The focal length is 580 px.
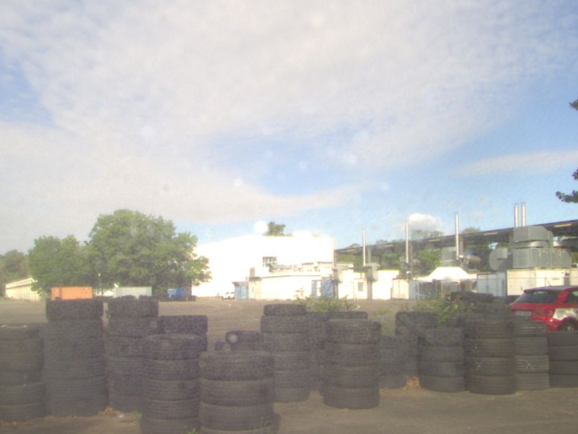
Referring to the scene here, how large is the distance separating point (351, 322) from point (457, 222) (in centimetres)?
6032

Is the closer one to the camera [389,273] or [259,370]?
[259,370]

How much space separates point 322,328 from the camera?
833 cm

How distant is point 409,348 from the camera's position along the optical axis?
917cm

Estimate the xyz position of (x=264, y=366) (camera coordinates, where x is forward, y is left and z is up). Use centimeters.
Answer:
(494, 21, -124)

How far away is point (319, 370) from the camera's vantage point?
8.19 metres

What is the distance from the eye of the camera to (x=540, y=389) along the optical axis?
8733 mm

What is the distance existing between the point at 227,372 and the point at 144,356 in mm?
2082

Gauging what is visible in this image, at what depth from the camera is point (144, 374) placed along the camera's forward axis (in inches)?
256

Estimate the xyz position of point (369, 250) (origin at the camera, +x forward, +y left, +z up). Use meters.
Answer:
(79.09, -10.48, -4.43)

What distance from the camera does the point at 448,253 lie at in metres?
67.4

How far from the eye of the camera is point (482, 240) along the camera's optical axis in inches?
2646

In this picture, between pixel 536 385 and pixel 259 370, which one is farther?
pixel 536 385

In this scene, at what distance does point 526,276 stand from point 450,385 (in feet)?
165

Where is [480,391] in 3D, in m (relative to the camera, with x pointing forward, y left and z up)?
(8.44, -2.68, -2.38)

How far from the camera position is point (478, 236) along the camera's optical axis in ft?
221

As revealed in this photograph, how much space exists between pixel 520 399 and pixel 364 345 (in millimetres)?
2685

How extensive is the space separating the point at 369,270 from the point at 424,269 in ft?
22.1

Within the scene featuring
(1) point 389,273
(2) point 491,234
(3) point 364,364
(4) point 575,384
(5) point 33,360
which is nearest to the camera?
(5) point 33,360

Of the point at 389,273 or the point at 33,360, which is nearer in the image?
the point at 33,360

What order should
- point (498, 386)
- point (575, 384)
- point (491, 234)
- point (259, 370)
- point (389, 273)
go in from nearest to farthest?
point (259, 370), point (498, 386), point (575, 384), point (491, 234), point (389, 273)

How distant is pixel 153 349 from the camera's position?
5.38 m

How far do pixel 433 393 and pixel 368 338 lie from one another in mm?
2075
